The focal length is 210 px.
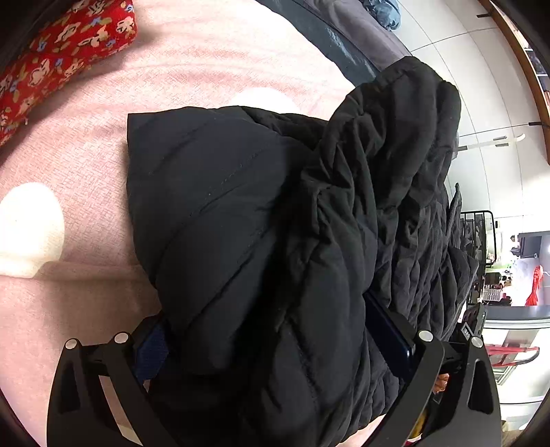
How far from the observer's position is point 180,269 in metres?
0.07

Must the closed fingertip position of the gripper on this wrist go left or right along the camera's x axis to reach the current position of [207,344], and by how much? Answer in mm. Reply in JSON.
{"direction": "left", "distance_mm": 25}

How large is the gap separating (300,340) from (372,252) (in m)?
0.05

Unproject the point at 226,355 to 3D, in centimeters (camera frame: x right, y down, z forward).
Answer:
(-1.9, 5.0, 7.0)

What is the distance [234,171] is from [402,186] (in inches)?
3.09

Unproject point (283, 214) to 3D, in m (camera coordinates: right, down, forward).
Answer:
(0.004, -0.006, 0.086)

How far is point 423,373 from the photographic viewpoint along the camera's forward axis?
0.138ft

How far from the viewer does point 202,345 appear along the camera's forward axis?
0.227ft

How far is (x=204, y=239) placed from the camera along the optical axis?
0.239 ft

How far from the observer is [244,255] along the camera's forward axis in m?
0.08

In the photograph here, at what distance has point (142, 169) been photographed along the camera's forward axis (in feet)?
0.27

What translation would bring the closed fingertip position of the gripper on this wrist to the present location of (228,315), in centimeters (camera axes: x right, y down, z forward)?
(-1.6, -0.3, -6.0)

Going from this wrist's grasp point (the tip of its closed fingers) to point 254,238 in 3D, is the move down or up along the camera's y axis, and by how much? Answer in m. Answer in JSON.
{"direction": "up", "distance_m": 0.031}

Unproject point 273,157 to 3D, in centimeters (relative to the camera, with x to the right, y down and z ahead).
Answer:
(-0.1, -3.2, 9.3)

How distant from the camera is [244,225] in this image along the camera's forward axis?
0.259ft

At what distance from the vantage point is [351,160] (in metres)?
0.08

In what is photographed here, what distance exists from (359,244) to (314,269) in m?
0.02

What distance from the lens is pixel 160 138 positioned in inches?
3.26

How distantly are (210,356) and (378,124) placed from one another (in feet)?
0.41

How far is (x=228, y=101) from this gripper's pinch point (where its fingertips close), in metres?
0.15

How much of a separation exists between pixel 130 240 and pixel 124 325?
5.2cm

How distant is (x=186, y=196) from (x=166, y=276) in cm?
3.3
